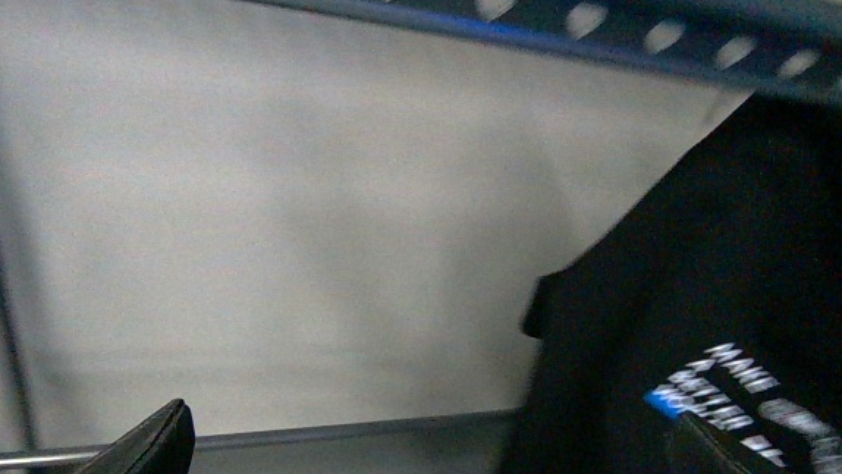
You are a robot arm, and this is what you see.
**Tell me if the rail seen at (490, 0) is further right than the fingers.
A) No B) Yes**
B

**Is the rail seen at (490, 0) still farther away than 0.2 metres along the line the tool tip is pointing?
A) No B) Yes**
B

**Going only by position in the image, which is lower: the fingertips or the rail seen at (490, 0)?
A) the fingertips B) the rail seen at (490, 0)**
A

